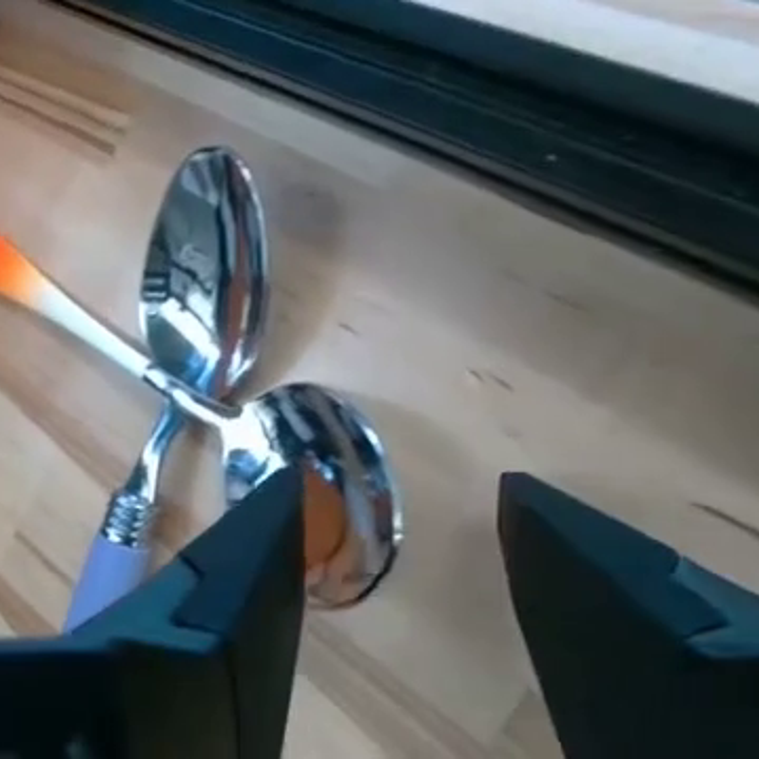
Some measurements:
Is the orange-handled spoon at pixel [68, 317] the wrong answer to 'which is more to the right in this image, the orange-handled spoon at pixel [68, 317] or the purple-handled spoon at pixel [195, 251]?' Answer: yes
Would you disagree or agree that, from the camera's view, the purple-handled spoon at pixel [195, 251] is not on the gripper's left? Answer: disagree
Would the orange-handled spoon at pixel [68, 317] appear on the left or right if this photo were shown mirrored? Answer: right
